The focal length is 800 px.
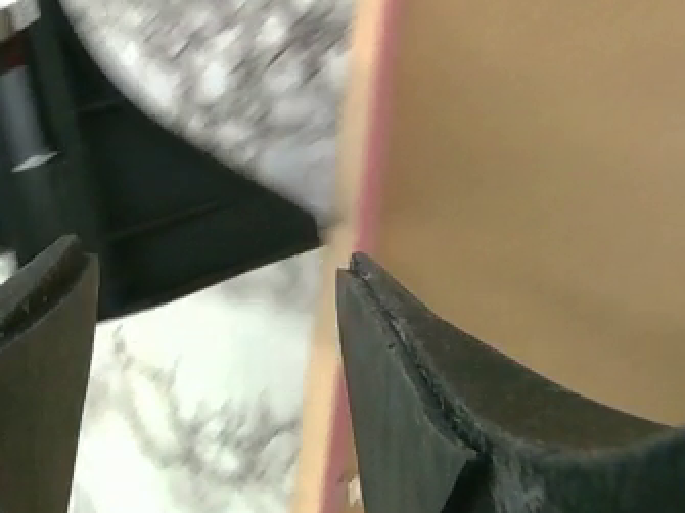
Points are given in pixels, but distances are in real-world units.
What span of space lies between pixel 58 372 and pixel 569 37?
0.200 metres

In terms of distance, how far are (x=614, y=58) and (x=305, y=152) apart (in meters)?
0.131

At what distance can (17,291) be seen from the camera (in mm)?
114

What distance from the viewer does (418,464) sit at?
0.263 feet

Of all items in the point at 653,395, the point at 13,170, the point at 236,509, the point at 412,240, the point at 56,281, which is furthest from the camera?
the point at 236,509

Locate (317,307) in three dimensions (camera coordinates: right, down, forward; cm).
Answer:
(-1.0, 2.0, 32.4)

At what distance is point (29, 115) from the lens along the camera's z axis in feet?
0.729

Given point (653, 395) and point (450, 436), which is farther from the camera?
point (653, 395)

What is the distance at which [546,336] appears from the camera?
0.264 metres

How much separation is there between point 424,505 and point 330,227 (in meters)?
0.230

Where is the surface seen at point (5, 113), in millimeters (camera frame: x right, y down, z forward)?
(-98, -41, 221)

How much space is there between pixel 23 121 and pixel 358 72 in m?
0.125

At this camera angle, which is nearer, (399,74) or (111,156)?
(111,156)

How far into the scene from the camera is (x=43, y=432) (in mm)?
111

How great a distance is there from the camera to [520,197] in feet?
0.884

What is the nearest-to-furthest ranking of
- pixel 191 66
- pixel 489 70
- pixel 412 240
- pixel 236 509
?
pixel 489 70
pixel 412 240
pixel 236 509
pixel 191 66

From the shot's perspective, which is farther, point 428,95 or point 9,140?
point 428,95

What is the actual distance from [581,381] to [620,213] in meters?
0.052

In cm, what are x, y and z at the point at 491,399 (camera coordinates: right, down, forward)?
(1.5, 1.4, 8.4)

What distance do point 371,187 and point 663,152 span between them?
9.9 cm

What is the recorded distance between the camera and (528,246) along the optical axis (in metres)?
0.268

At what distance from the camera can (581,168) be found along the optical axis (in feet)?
0.840

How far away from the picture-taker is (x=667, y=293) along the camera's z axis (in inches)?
9.44
